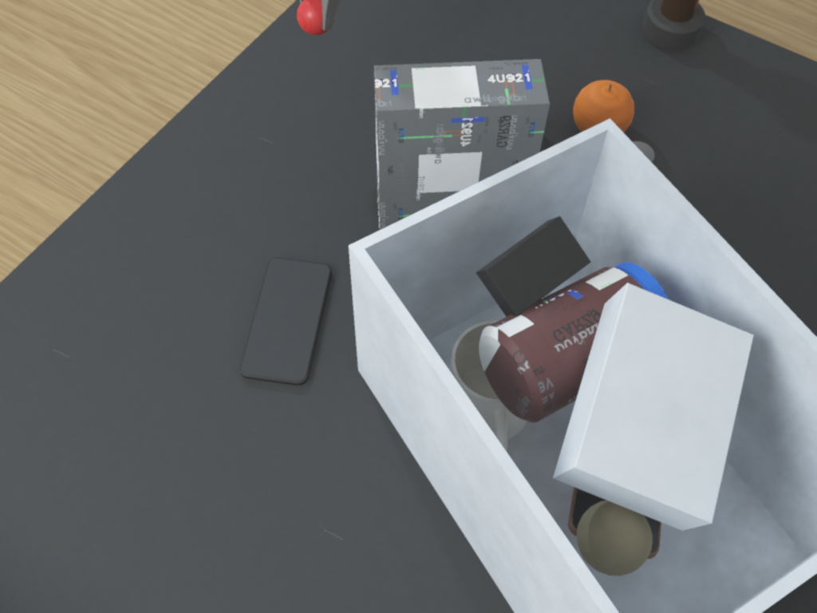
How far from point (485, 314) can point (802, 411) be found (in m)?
0.327

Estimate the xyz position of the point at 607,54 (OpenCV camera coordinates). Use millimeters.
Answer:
(249, -315, 1130)

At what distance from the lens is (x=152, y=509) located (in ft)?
2.715

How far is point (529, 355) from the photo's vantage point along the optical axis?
706 millimetres

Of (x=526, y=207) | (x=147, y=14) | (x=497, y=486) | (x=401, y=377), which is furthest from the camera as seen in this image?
(x=147, y=14)

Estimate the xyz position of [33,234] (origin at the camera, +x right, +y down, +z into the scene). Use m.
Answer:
(-0.713, -0.137, 1.716)

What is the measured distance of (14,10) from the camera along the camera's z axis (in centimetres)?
202.3

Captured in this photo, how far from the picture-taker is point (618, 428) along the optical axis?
0.647 m

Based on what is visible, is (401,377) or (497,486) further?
(401,377)

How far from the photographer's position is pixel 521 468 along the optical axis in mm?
849

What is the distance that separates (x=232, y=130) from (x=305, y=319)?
0.278 meters

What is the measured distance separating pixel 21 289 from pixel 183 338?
0.186 m

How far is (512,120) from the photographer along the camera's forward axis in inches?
32.79

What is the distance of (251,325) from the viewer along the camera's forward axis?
0.919 m

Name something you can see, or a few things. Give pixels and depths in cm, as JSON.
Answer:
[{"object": "ball", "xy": [613, 539], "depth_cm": 66.8}]

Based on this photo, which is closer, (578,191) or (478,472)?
(478,472)

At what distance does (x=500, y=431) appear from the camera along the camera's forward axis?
78.3cm

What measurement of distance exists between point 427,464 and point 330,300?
0.216m
